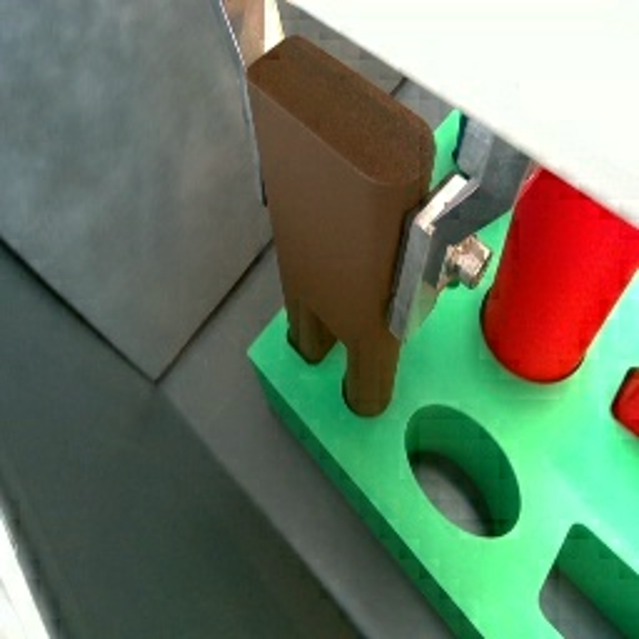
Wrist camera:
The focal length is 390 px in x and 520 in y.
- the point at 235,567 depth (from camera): 17 cm
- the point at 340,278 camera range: 15 cm
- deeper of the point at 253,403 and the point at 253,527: the point at 253,403
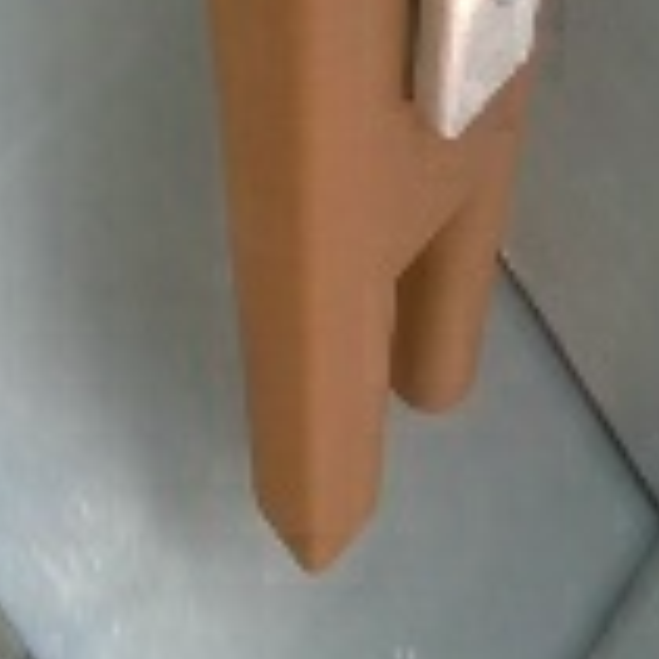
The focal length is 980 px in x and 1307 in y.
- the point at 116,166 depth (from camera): 36 cm
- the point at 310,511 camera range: 21 cm
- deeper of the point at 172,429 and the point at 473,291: the point at 172,429
